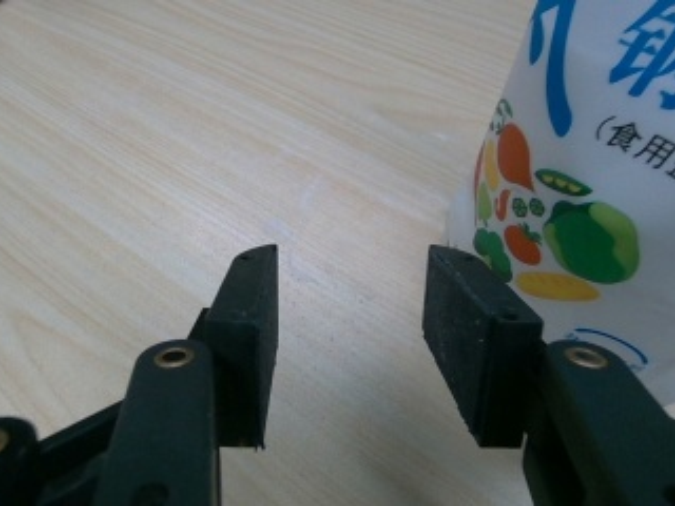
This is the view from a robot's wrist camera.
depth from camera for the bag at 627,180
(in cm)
Approximately 8.5 centimeters.

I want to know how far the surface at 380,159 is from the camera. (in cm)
21.2 centimeters from the camera.

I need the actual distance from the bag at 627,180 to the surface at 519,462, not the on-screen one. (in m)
About 0.093 meters.

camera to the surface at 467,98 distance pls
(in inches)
Approximately 9.6 inches.

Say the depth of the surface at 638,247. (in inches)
It's 3.5 inches away.

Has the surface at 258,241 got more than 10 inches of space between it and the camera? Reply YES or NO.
NO

